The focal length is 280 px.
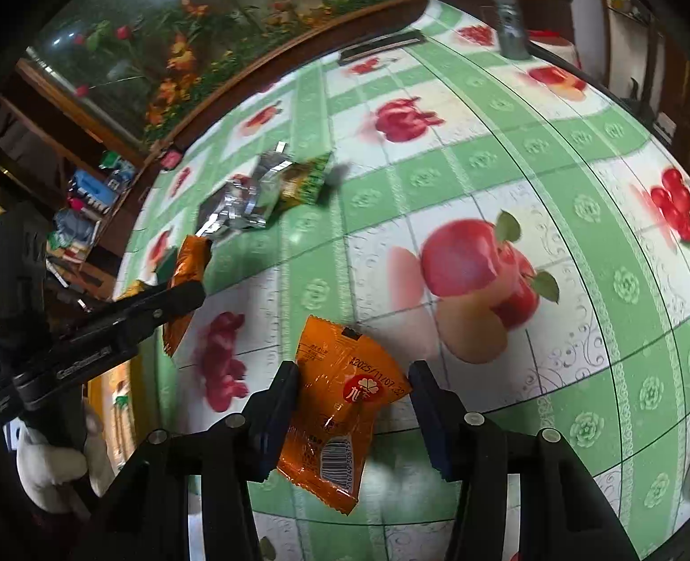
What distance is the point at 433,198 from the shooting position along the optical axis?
0.18 metres

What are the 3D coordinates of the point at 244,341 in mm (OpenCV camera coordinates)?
(-80, 47, 206)

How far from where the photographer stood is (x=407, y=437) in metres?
0.13

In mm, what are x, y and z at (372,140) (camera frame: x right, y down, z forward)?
(25, -134, 239)

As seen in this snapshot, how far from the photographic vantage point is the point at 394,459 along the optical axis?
0.409 ft

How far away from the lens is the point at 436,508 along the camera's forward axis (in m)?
0.10

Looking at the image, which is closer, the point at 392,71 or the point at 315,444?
the point at 315,444

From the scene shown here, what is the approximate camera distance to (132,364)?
224 millimetres

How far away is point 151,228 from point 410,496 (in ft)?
1.92

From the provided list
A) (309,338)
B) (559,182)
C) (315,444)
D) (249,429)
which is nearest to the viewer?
(249,429)

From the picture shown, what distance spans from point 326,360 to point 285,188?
0.16 meters

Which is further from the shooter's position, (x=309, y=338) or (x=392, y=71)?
(x=392, y=71)

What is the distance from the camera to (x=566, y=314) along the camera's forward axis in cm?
11.4

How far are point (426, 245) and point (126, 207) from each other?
1.62 m

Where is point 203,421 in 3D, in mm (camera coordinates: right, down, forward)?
(-125, 121, 193)

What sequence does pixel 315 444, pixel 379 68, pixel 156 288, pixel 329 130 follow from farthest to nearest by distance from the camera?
pixel 379 68 → pixel 329 130 → pixel 156 288 → pixel 315 444

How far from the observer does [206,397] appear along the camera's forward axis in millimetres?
202

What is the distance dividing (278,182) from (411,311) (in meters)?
0.15

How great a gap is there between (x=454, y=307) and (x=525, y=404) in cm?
6.9

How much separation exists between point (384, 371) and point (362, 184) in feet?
0.53

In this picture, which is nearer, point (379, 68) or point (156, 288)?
point (156, 288)

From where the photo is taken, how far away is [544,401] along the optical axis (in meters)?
0.10

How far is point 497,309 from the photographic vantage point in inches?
5.29
